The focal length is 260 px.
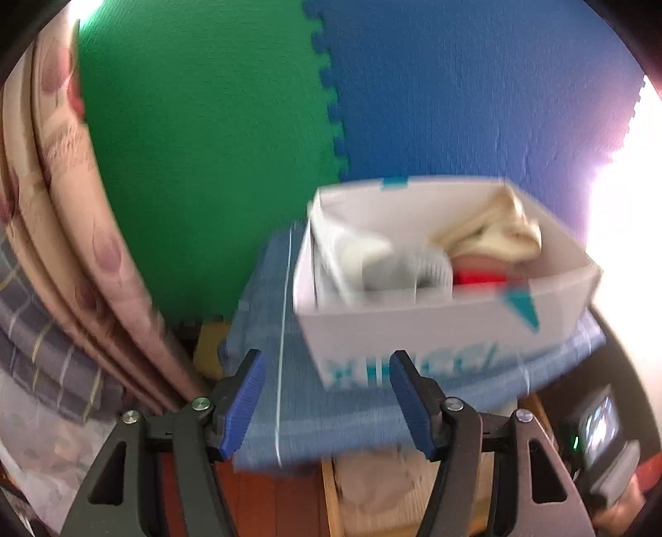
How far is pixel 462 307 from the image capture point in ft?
0.509

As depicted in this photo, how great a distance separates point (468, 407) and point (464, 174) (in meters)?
0.559

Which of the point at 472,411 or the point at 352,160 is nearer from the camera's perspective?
the point at 472,411

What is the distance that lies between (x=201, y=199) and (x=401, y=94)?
1.544ft

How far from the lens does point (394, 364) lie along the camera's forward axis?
10.5 centimetres

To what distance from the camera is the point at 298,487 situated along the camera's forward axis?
51.4cm

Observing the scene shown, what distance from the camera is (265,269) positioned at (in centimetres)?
42.3

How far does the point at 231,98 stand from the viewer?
363mm

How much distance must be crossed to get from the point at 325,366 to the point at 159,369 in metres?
0.427

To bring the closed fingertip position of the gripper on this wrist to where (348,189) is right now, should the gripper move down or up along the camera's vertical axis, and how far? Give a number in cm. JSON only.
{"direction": "up", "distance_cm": 15.3}

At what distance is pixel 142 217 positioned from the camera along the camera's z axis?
1.638 feet

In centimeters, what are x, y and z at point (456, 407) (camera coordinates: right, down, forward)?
(4.2, 4.1, 6.9)

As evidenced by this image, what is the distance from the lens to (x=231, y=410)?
2.80 inches

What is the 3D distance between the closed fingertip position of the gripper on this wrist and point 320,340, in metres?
0.057

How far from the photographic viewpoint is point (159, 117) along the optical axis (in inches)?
14.15

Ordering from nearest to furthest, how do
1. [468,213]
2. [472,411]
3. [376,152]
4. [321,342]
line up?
[472,411] < [321,342] < [468,213] < [376,152]

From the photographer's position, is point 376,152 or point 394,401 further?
point 376,152

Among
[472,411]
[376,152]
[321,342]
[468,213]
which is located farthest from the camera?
[376,152]

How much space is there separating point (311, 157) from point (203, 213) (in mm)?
272

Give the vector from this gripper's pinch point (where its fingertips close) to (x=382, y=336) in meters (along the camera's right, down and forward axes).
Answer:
(0.041, 0.004, 0.051)

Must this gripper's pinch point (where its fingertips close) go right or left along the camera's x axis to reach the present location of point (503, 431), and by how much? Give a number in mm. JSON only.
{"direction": "right", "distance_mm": 59}

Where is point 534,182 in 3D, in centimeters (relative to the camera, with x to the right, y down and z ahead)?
(54.5, -26.9, 46.3)

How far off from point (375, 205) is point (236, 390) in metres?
0.285

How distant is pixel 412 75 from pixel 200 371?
0.835 meters

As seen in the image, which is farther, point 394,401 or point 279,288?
point 279,288

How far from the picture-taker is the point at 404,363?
0.324 feet

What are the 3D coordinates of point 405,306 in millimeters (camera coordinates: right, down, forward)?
(50, 14, 159)
